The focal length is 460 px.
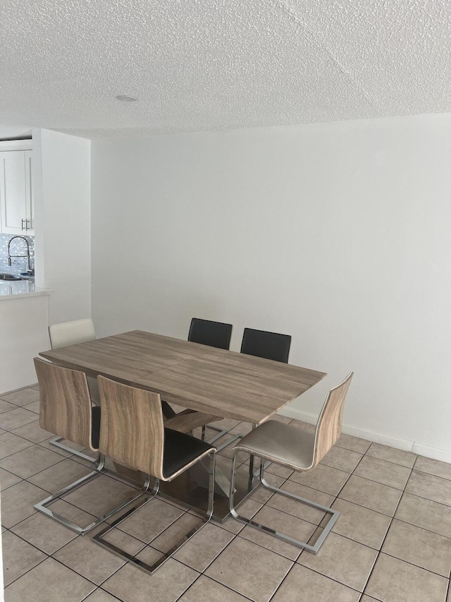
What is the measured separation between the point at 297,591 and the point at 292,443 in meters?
0.71

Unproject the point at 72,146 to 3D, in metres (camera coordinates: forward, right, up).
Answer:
(4.85, -1.60, 1.62)

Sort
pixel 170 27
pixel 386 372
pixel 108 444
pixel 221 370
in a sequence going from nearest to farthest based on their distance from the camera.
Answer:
pixel 170 27, pixel 108 444, pixel 221 370, pixel 386 372

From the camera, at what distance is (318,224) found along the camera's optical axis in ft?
12.5

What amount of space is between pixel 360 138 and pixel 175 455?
8.83 feet

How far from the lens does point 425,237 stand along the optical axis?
3.41m

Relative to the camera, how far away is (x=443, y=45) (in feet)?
6.75

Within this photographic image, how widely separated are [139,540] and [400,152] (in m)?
3.11

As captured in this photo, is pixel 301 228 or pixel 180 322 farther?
pixel 180 322

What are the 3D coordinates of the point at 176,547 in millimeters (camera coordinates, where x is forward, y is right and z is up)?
(2391, -253, -1270)

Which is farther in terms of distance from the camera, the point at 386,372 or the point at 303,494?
the point at 386,372

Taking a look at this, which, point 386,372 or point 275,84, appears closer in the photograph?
point 275,84

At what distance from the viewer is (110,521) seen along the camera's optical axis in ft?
8.51

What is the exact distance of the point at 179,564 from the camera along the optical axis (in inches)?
90.0

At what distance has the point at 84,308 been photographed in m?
5.25

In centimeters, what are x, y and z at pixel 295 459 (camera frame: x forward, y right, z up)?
(245, 37, -84)

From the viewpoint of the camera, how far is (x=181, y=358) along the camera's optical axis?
3.19 metres

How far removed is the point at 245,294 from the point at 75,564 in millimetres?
2575

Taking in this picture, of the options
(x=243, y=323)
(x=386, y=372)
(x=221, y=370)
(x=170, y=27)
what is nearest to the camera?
(x=170, y=27)

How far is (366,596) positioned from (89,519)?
1.49 m

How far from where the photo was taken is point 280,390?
104 inches

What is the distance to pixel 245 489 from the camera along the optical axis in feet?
9.65

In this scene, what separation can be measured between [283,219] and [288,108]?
97 cm
